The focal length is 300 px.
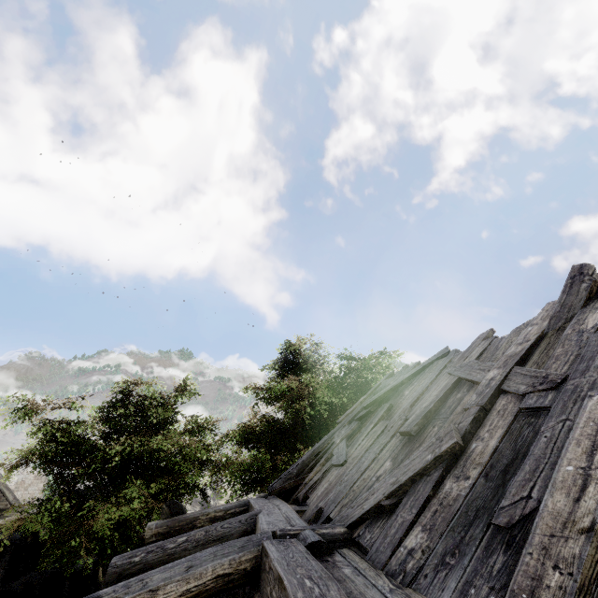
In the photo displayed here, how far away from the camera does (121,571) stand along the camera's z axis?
467cm

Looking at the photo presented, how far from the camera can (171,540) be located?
16.6 feet

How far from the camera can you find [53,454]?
13.6 m

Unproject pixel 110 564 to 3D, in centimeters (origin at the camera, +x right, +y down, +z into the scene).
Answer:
(-298, 420, 473)

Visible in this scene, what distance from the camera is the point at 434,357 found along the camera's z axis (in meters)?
7.06

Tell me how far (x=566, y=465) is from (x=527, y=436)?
0.71 metres

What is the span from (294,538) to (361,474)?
1.78 m

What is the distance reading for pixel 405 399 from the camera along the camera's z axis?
250 inches

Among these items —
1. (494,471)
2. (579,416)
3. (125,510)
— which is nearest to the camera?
(579,416)

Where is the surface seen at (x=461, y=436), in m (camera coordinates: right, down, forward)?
(1.82, 1.54, 3.35)

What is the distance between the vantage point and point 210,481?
10.8 metres

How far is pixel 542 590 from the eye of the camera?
5.36 ft

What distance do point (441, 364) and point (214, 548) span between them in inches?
203

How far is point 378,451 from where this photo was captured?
4996 mm

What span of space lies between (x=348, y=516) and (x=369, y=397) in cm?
534

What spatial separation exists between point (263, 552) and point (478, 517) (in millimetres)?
2179

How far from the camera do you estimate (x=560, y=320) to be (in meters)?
4.02

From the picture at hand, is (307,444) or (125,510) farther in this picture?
(307,444)

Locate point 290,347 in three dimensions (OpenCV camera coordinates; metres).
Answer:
(-0.45, 2.44, 15.17)

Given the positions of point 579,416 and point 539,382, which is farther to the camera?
point 539,382

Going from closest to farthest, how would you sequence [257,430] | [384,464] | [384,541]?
1. [384,541]
2. [384,464]
3. [257,430]

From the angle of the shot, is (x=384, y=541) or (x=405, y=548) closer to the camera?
(x=405, y=548)

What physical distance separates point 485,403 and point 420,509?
1461mm
